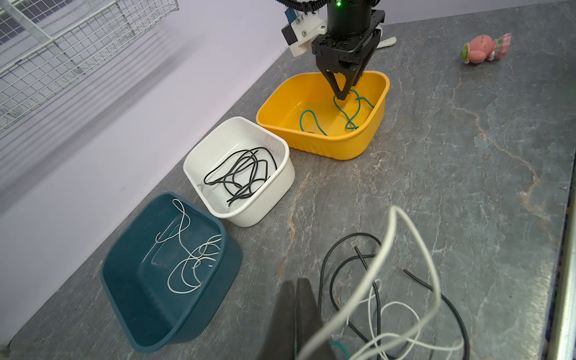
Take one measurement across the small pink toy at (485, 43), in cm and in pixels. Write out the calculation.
Real size ≈ 4.2 cm
Edges: (484, 35), (489, 60)
Apparent size = √((489 - 484)² + (60 - 35)²) = 25 px
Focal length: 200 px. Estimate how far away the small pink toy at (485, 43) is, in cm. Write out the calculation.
Depth = focal length × real size / apparent size = 200 × 4.2 / 25 = 33.6 cm
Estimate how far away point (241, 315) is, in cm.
27.8
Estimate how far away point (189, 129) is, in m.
0.62
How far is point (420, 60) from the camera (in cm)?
43.4
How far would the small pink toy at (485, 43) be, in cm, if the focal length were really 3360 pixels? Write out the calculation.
Depth = focal length × real size / apparent size = 3360 × 4.2 / 25 = 564.5 cm
